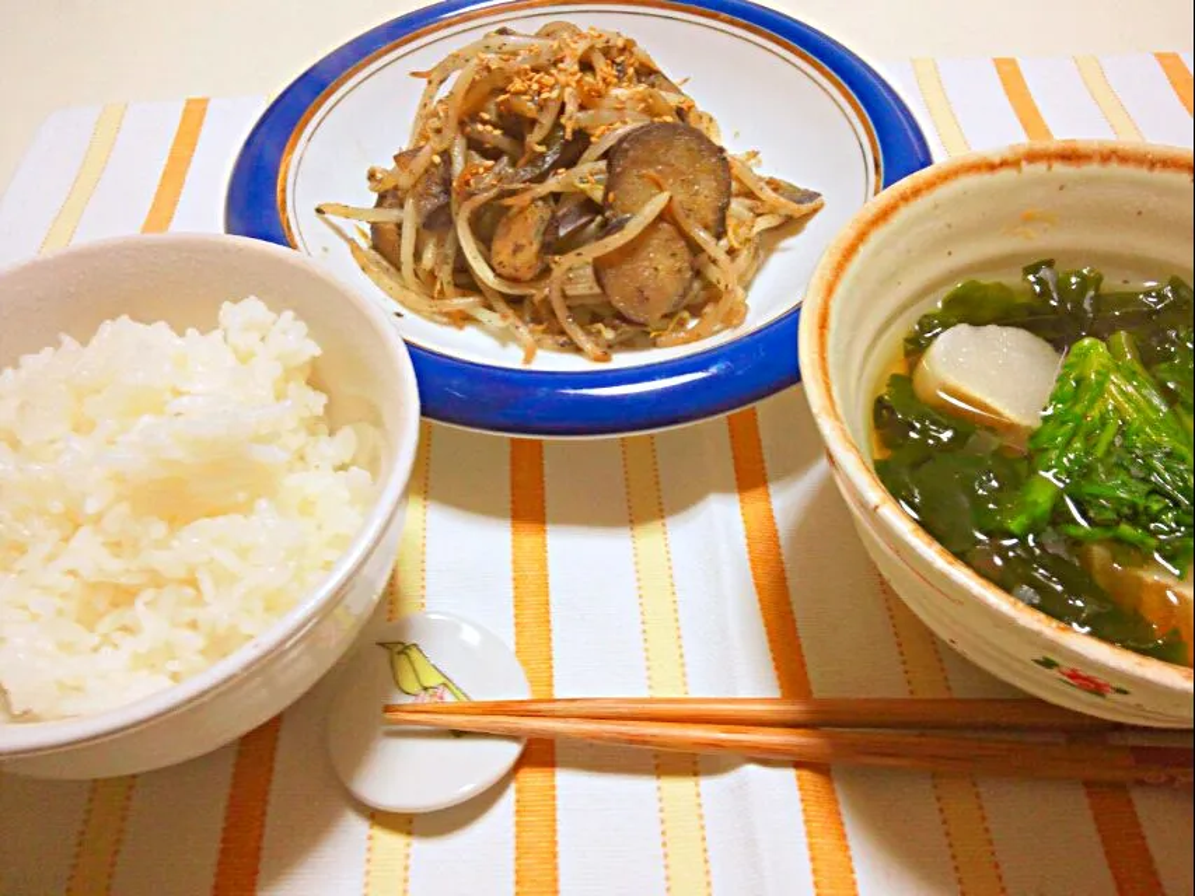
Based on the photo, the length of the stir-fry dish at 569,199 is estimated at 7 in.
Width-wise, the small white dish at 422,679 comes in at 2 in.
